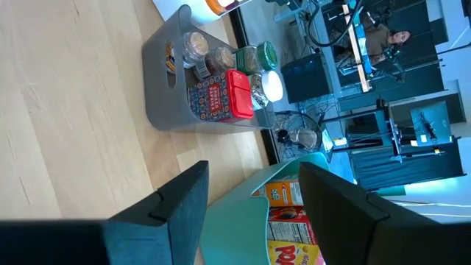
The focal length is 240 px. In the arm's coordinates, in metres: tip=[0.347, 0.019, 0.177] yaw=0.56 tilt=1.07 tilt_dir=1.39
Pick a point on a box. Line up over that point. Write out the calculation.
Box: pixel (288, 227)
Spot straight below the gripper: (83, 193)
Gap right in the image ~ 0.279 m
Gap up in the image ~ -0.035 m
Image right, in the arm's axes = (cos(yaw), sin(yaw)) = (cos(0.56), sin(0.56)) = (0.847, 0.531)
Image up, in the arm's axes = (-sin(yaw), cos(yaw)) = (-0.531, 0.847)
Move = gap right * image right + gap up * image up = 0.279 * (0.847, 0.531) + (-0.035) * (-0.531, 0.847) = (0.255, 0.119) m
Goal = tip + move = (0.347, 0.019) + (0.255, 0.119) = (0.602, 0.138) m
Length of the move = sqrt(0.255**2 + 0.119**2) = 0.281 m
Lined up before moving (within 0.02 m)? 0.281 >= 0.02, so no
